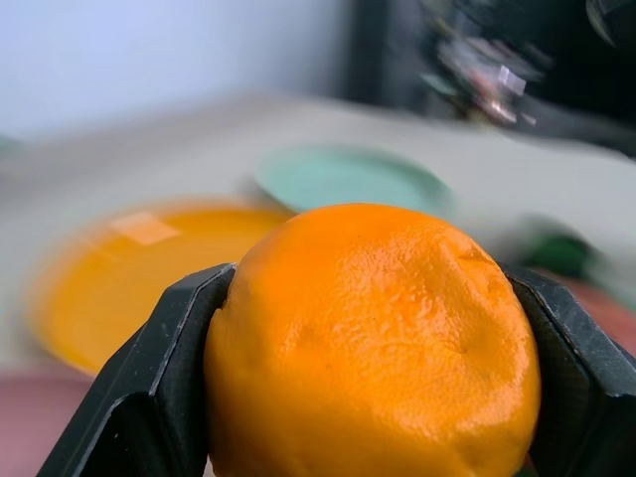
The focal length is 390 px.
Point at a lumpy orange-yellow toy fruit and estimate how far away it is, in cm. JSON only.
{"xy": [372, 352], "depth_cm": 6.1}
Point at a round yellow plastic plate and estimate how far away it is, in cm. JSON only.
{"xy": [113, 257], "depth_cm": 27.2}
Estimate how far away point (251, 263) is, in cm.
7.5
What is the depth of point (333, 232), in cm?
7.5
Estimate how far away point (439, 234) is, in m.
0.078
